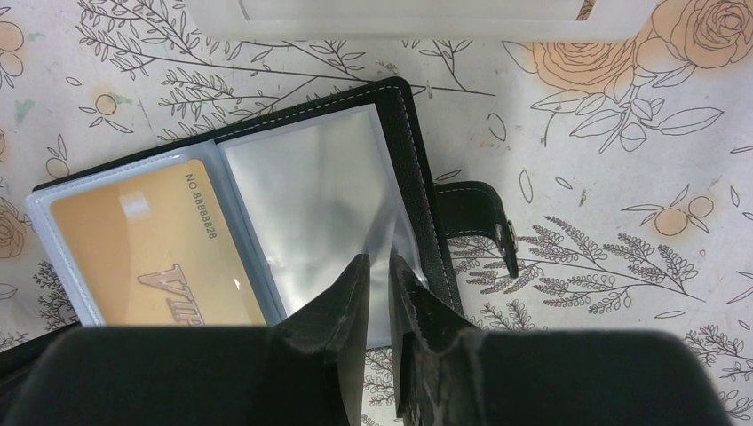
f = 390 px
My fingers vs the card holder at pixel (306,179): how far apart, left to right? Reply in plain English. Measured sideways from the fingers, the position of the card holder at pixel (306,179) is 0.027 m left.
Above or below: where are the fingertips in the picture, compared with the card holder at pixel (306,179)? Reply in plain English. In the picture, the fingertips are below the card holder at pixel (306,179).
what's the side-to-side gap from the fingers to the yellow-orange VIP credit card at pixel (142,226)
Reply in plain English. With respect to the gripper tips, the lateral displacement of the yellow-orange VIP credit card at pixel (142,226) is 0.086 m left.
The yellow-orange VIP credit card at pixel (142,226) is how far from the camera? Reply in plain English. The z-distance from the camera to the yellow-orange VIP credit card at pixel (142,226) is 0.140 m.
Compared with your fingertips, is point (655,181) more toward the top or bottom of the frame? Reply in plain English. Point (655,181) is nearer the top of the frame than the fingertips.
